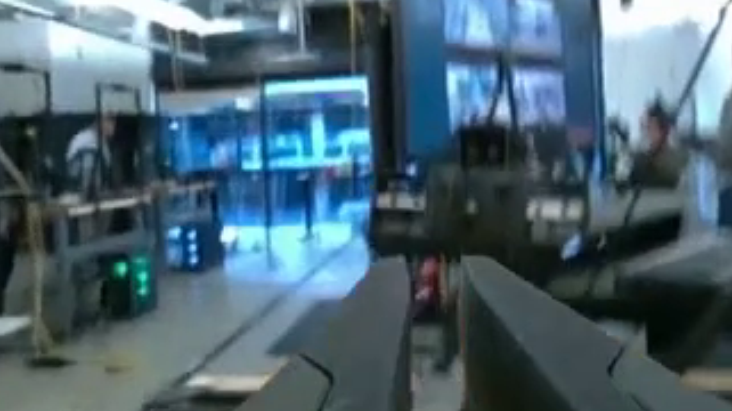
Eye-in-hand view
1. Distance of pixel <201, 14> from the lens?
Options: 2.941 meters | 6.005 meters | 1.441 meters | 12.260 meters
6.005 meters
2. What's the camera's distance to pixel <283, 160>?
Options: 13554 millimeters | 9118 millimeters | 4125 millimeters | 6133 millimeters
6133 millimeters
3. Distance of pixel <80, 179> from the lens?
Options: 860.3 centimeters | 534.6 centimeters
534.6 centimeters
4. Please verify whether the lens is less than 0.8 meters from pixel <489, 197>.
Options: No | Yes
Yes
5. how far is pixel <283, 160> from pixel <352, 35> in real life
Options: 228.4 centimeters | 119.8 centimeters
119.8 centimeters
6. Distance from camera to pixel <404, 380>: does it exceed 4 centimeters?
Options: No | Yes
Yes
